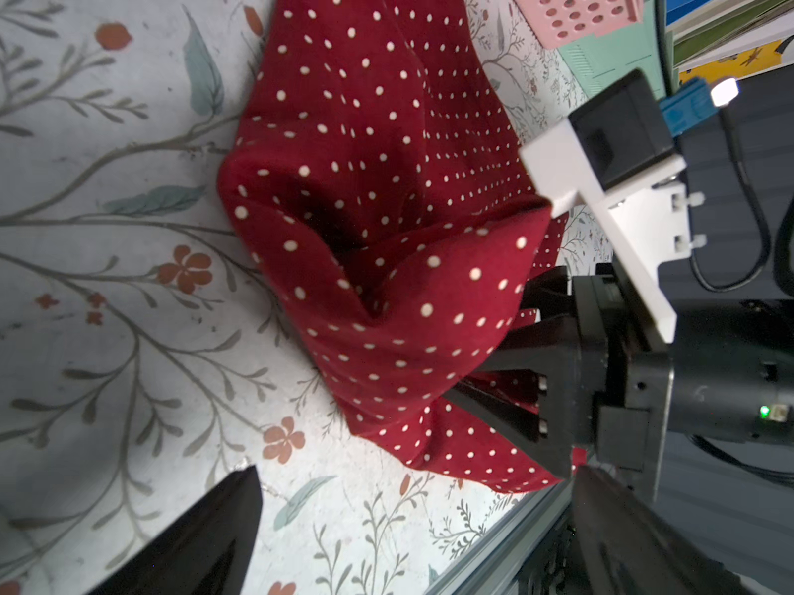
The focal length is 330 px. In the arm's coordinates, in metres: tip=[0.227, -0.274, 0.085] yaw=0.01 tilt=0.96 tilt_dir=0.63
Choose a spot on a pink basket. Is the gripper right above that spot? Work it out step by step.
Pink basket: at (563, 21)
Where the gripper would land: (288, 428)
Error right in the picture ≈ 0.237 m
Error up in the picture ≈ 0.287 m
Picture right, in the arm's axes = (cos(yaw), sin(yaw)) = (cos(0.01), sin(0.01)) = (1.000, 0.010)
Picture up, in the arm's axes = (-sin(yaw), cos(yaw)) = (-0.010, 1.000)
Move = error right × picture right + error up × picture up = 0.237 × (1.000, 0.010) + 0.287 × (-0.010, 1.000) = (0.234, 0.289) m
Target = tip + move = (0.227, -0.274) + (0.234, 0.289) = (0.461, 0.015) m
Distance to move = √(0.234² + 0.289²) = 0.372 m
Lined up (within 0.02 m)? 0.372 ≥ 0.02, so no
